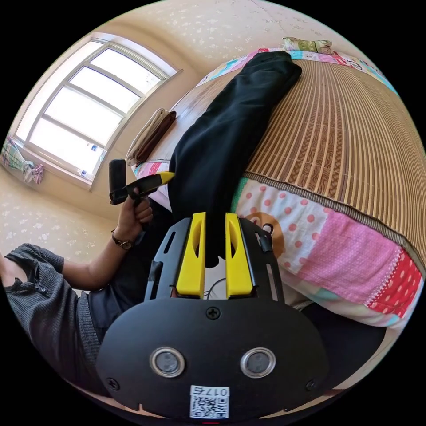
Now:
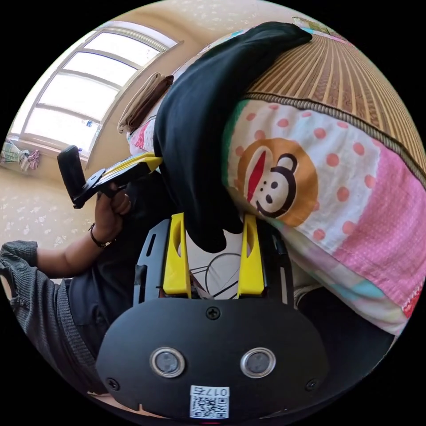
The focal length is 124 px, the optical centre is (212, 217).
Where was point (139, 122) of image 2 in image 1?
[145, 156]
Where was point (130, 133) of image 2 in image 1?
[136, 165]
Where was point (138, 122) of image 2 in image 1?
[145, 156]
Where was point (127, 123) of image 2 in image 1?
[134, 156]
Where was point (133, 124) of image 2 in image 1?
[140, 158]
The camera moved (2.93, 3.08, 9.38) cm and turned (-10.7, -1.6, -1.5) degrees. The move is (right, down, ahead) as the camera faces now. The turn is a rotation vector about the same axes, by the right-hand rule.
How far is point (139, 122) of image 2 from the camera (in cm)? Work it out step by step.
Match in image 1: (145, 156)
Lens distortion: too large to triangulate
Depth by eye: about 54.9 cm
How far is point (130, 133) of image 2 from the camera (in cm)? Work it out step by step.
Match in image 1: (136, 165)
Lens distortion: too large to triangulate
Depth by eye: about 60.4 cm
